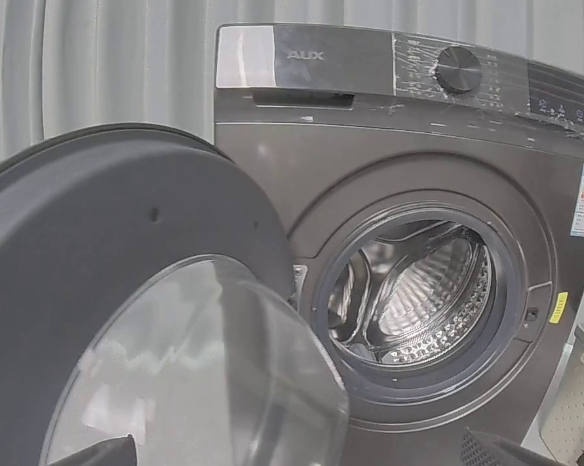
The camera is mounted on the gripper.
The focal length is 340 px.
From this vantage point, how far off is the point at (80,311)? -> 13.7cm
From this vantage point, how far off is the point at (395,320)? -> 80.1cm
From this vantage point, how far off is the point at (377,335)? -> 81.3cm
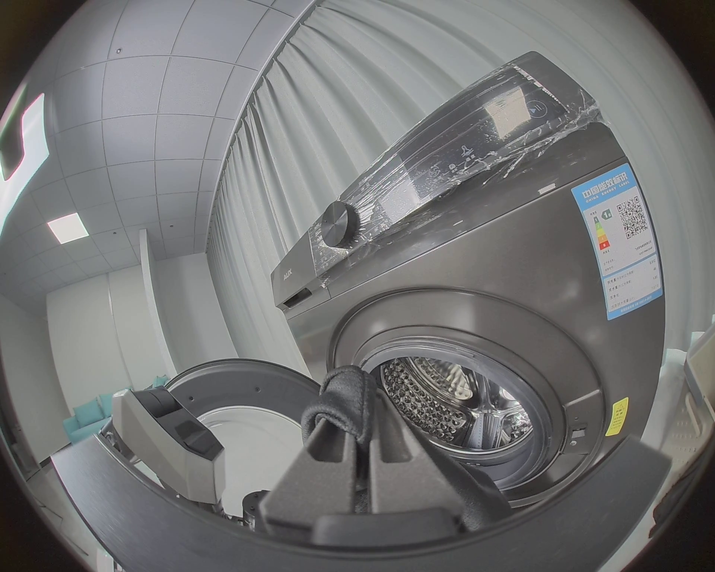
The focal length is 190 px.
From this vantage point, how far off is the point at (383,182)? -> 19.5cm
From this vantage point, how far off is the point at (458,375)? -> 49.6cm
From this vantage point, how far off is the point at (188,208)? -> 228.9cm
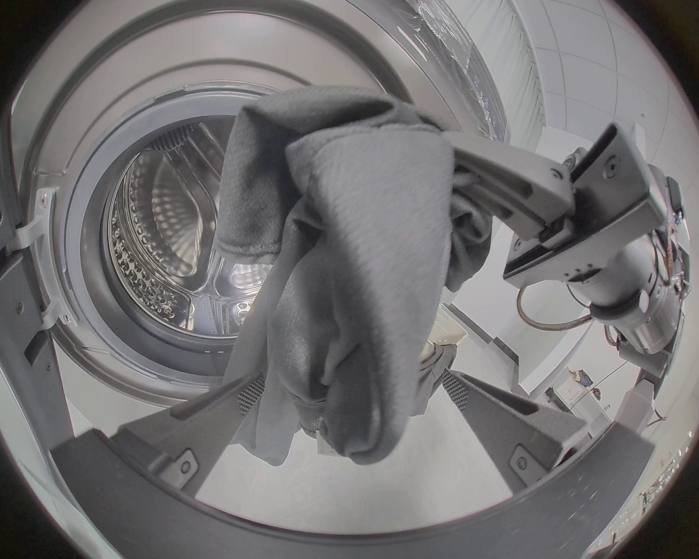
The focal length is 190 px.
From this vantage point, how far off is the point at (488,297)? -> 190.2cm
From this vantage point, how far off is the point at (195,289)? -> 39.7cm
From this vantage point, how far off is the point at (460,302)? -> 212.8cm
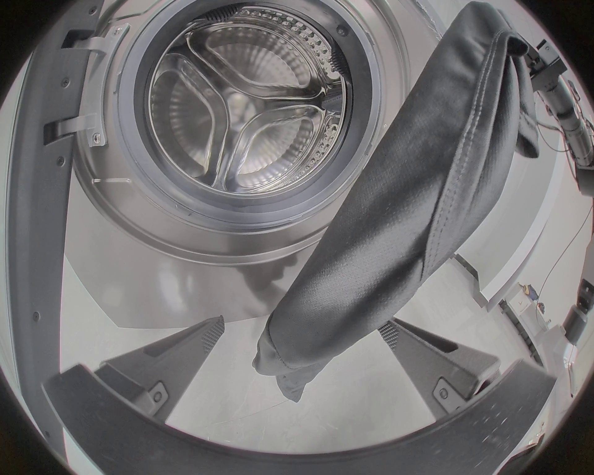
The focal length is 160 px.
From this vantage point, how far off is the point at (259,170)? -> 46.5cm
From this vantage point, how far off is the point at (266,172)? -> 47.9cm
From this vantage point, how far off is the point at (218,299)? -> 28.4cm
